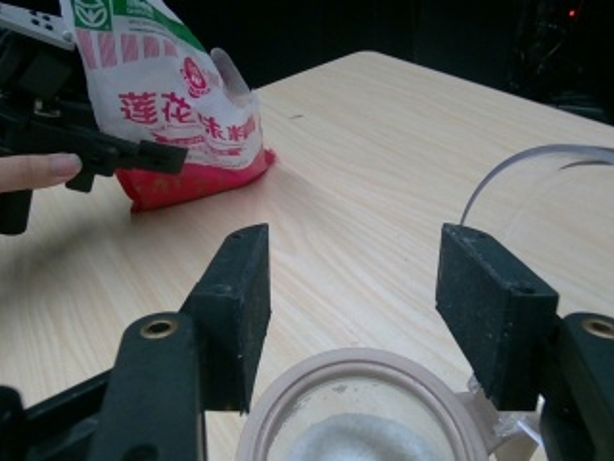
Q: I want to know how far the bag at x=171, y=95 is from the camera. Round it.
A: 30 cm.
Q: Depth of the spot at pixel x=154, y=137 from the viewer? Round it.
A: 31 cm.
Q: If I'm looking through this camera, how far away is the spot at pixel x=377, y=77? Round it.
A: 57 cm.
